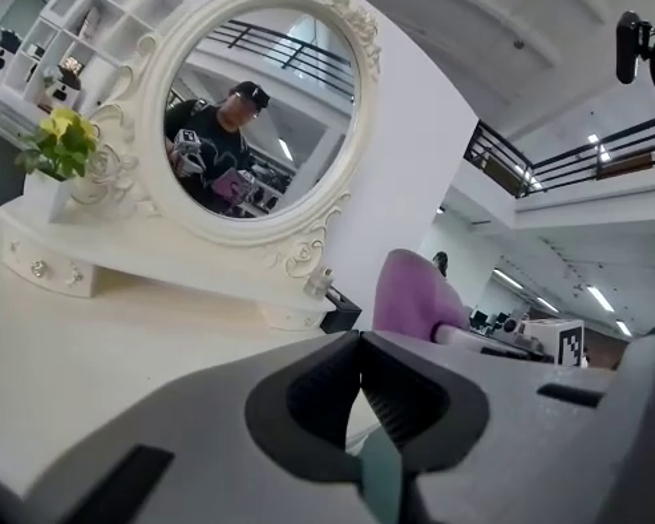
Give me the depth of the cloth @ (x=412, y=295).
Approximately 190 mm.
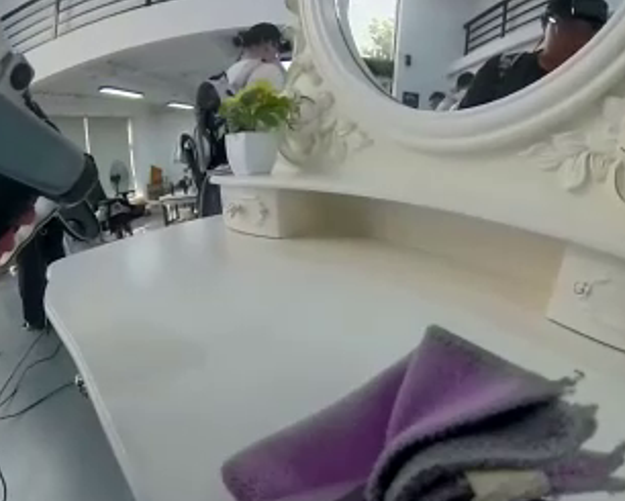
Give me the depth of the spot at (x=186, y=246).
Approximately 498 mm.
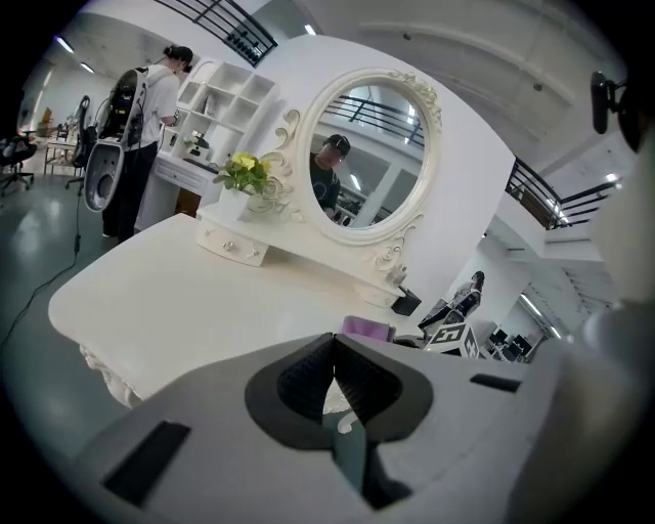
Give me the depth of the cloth @ (x=367, y=329).
Approximately 312 mm.
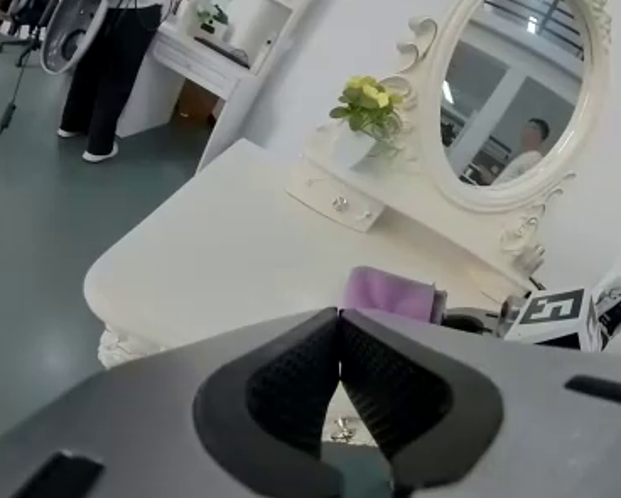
Give me the depth of the spot at (x=233, y=221).
Approximately 313 mm.
